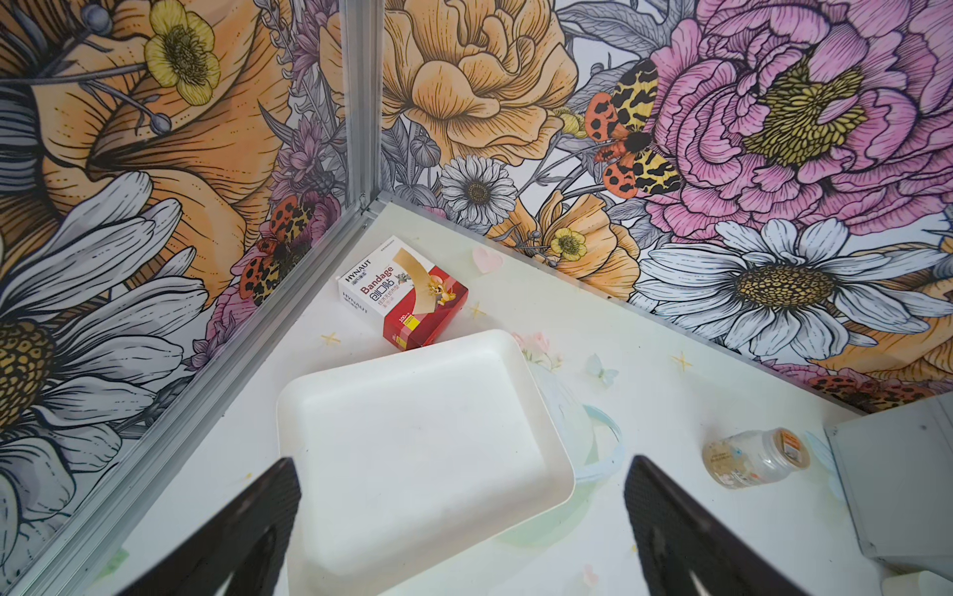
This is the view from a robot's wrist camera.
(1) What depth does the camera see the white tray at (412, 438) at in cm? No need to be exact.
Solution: 36
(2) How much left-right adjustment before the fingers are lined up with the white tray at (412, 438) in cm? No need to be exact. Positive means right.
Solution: -6
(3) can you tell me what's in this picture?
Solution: a gripper is over a pale table with an empty white tray, a bandage box and a small clear jar, with floral panels behind them.
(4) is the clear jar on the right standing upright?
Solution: no, the clear jar is lying on its side.
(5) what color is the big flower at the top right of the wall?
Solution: pink with a yellowish center
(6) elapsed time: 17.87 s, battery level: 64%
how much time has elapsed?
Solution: 17.87 seconds have elapsed.
